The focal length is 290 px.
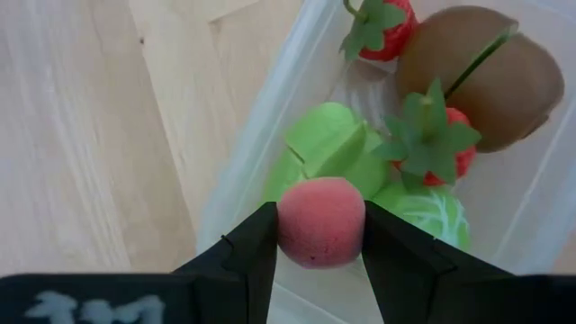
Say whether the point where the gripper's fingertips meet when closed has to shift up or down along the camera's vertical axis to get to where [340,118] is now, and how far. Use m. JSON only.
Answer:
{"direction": "up", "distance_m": 0.038}

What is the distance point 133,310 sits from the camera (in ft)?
0.117

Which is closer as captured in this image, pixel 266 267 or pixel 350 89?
pixel 266 267

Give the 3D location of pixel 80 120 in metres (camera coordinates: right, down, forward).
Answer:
(-0.138, -0.029, 0.191)

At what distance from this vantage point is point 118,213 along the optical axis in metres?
0.184

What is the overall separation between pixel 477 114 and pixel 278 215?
8.9 cm

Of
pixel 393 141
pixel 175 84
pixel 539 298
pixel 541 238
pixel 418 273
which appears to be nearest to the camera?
pixel 539 298

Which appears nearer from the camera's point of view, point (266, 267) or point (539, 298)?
point (539, 298)

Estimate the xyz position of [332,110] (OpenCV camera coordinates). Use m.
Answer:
(0.019, -0.023, 0.127)

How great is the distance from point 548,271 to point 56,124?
0.304 meters

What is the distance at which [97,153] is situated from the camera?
0.617 ft

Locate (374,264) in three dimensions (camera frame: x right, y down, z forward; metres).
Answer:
(0.026, 0.030, 0.088)

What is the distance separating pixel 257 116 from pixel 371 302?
4.84 inches

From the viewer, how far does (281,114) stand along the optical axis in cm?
17.2

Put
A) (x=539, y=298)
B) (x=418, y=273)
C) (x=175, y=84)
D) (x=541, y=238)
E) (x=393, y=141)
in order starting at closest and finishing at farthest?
(x=539, y=298) < (x=418, y=273) < (x=393, y=141) < (x=541, y=238) < (x=175, y=84)

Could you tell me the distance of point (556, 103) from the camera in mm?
112

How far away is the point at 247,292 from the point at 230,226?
0.116 m

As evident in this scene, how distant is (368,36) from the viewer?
0.449ft

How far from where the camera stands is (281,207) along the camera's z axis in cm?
9.7

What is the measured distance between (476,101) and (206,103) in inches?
5.55

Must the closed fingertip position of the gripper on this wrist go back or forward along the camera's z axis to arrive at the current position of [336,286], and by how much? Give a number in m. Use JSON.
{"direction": "forward", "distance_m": 0.053}

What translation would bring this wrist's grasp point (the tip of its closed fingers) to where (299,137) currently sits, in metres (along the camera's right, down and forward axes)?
(-0.006, -0.030, 0.017)

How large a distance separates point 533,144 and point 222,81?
0.175 m

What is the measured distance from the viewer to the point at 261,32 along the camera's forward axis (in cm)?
17.6

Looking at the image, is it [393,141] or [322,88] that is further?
[322,88]

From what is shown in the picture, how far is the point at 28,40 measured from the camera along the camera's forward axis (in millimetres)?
200

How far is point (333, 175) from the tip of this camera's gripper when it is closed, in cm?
1.9
